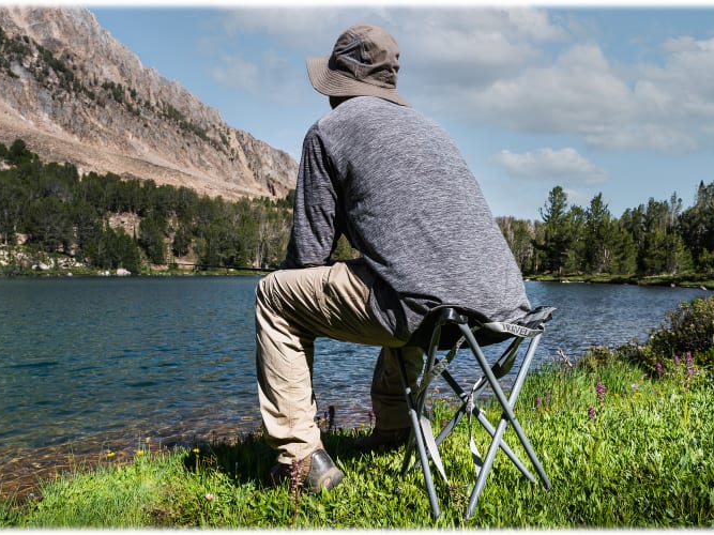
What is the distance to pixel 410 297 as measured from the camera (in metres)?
2.85

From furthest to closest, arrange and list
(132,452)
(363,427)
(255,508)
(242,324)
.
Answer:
(242,324) > (132,452) > (363,427) > (255,508)

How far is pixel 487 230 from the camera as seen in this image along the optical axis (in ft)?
9.71

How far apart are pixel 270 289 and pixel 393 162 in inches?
37.6

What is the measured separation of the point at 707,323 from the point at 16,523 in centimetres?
877

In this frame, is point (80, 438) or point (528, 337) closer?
point (528, 337)

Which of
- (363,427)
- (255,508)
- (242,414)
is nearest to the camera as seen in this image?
(255,508)

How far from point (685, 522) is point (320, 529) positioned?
5.53ft

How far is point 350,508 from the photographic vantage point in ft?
10.4

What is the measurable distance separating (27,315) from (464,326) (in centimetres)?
3672

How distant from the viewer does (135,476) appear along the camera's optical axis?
4.70 m

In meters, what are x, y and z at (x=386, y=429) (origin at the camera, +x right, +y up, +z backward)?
(0.20, -1.08, -4.07)

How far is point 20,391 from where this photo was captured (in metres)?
13.7

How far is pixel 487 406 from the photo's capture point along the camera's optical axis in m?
7.62

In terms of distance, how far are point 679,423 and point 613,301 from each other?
154 feet

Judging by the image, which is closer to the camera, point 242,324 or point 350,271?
point 350,271

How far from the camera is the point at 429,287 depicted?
2.81m

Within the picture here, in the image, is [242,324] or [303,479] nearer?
[303,479]

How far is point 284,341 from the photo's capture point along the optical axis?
336 cm

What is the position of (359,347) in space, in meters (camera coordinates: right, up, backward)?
(0.07, -2.39, -18.37)

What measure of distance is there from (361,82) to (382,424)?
2.18 meters

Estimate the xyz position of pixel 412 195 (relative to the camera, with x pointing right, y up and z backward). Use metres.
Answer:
(0.27, 0.35, -2.91)

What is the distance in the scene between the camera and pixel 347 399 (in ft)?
35.2
